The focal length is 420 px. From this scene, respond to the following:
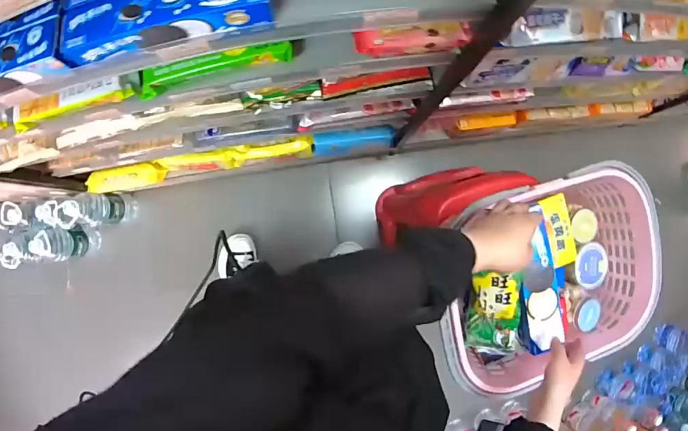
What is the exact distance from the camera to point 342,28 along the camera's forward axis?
0.399 meters

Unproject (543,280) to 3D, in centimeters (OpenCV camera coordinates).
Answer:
(28.5, 9.3, 54.9)

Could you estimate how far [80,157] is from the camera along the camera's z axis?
0.868 meters

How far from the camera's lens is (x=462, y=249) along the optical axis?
35.2 centimetres

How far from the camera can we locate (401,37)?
1.634 feet

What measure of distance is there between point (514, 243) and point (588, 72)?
0.568 meters

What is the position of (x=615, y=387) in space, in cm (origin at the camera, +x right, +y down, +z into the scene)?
(104.4, 64.6, 125.5)

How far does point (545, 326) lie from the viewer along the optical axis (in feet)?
1.806

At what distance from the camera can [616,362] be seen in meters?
1.340

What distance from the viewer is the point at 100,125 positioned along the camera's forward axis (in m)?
0.665

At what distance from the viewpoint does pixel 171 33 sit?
35.1 centimetres

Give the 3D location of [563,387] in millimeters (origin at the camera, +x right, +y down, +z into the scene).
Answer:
(271, 207, 432)

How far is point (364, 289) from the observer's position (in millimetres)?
320
